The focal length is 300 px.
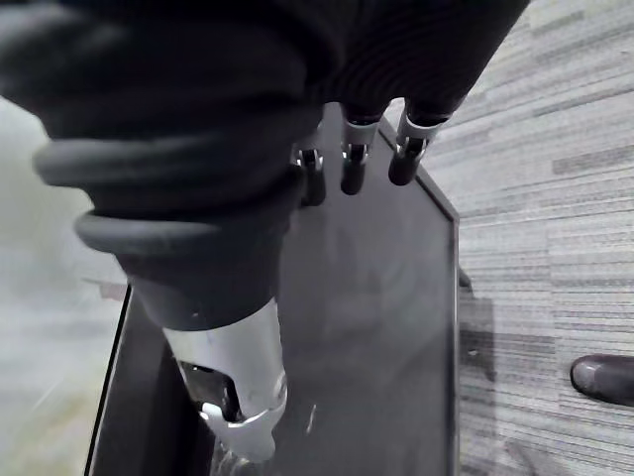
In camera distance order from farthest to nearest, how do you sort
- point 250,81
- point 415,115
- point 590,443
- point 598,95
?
point 598,95 > point 590,443 > point 415,115 > point 250,81

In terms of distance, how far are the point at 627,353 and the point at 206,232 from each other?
671mm

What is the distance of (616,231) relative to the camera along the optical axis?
1.638ft

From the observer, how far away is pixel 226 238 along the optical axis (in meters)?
0.06

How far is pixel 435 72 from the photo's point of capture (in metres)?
0.07

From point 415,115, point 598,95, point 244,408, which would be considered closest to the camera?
point 244,408

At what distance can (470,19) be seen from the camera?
0.06m

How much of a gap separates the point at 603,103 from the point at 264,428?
31.84 inches

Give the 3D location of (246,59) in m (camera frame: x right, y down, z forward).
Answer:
(-0.009, -0.026, 0.041)

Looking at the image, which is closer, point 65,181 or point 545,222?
point 65,181

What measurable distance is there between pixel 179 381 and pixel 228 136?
0.09 meters

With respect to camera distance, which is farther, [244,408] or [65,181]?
[244,408]

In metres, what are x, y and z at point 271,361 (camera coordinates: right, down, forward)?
(-0.010, 0.030, 0.080)

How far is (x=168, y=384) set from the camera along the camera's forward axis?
0.10 meters

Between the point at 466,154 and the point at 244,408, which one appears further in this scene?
the point at 466,154

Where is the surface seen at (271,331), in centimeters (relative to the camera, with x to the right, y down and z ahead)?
(-1.0, 2.1, 7.6)

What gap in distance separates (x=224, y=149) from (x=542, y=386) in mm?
662

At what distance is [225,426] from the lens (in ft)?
0.26

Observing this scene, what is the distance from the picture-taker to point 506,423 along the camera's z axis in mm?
518

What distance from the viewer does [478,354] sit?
0.57 meters

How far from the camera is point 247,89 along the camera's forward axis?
1.76 inches

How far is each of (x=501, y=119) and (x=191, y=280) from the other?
2.675 ft

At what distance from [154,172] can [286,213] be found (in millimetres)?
26
